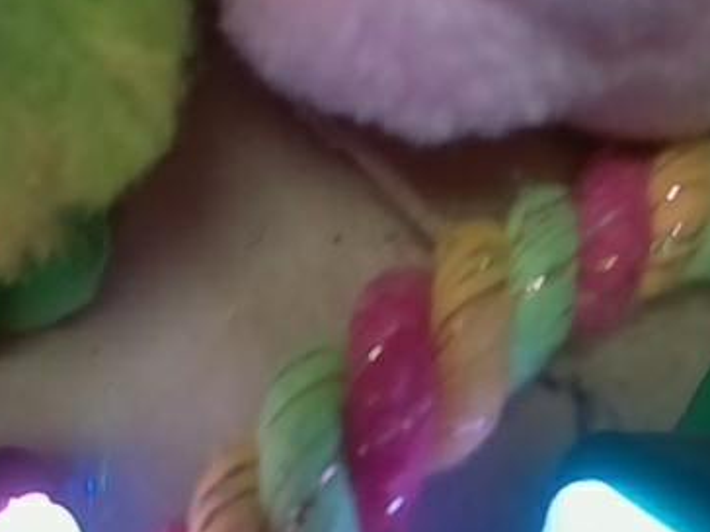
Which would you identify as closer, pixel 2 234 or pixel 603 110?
pixel 2 234

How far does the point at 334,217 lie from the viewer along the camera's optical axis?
0.08m

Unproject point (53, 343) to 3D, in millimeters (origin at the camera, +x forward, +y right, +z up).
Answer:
(69, -34, -9)

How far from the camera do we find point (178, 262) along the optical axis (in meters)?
0.07

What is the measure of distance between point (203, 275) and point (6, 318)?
22mm

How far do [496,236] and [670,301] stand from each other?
3.4cm

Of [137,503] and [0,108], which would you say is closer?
[0,108]

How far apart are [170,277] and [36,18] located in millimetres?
39

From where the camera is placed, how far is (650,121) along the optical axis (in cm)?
6.8

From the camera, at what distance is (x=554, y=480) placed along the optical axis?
0.256 feet

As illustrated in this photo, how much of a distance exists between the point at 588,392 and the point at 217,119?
57 mm

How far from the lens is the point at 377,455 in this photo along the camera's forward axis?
55 mm

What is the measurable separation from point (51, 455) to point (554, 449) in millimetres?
59

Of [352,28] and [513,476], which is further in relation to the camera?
[513,476]

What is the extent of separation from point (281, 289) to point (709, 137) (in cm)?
5.2

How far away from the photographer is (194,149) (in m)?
0.08

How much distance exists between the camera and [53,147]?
4.1cm

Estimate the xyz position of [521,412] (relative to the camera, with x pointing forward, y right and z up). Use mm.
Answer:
(81, 20, -18)

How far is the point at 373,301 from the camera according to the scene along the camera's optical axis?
0.06 m

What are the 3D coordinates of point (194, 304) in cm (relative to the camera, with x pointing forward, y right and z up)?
(7.3, -1.8, -0.5)

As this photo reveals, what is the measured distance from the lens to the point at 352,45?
0.166 feet
